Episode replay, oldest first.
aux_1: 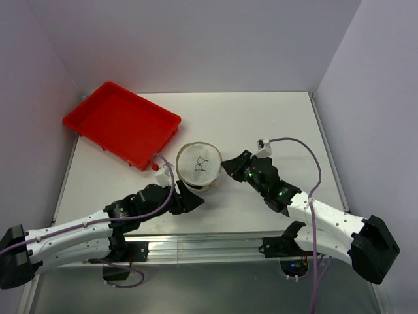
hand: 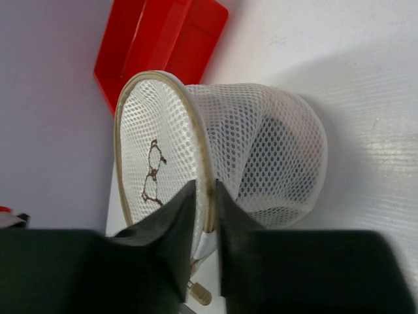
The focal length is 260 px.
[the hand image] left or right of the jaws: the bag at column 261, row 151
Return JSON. {"value": "right"}
